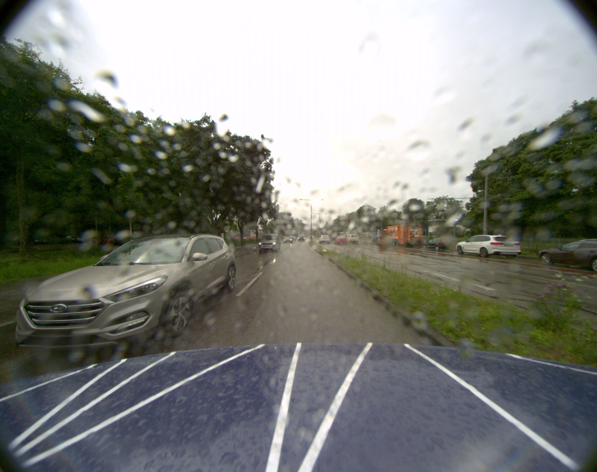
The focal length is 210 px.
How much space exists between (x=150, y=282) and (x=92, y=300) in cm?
66

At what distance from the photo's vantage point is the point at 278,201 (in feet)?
108

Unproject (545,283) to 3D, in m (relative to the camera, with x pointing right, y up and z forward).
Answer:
(8.75, -1.59, 7.46)

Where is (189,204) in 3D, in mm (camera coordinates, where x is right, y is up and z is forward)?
(-9229, 2868, 17598)

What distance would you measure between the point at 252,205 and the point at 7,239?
87.6 feet

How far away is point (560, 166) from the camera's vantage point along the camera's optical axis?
23643mm

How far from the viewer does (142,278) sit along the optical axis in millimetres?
3307

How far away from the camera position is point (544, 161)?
25.2 meters

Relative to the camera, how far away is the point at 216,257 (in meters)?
5.29

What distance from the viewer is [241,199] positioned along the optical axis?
21.0m

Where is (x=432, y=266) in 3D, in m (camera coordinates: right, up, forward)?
(7.06, -1.47, 11.16)

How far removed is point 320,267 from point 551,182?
3427cm

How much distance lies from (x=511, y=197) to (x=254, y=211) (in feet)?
130

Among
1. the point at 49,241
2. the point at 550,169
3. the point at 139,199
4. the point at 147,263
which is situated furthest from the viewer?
the point at 49,241

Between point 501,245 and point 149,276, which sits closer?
point 149,276

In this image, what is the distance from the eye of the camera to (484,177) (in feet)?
114

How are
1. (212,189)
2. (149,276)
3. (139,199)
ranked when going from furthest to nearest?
(212,189)
(139,199)
(149,276)

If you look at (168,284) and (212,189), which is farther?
(212,189)

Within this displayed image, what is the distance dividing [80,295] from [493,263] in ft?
70.1

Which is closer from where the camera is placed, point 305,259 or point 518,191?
point 305,259

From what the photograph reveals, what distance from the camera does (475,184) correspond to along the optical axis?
3537cm

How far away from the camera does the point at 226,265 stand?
5654 mm

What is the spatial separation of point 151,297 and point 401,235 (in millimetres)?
33192
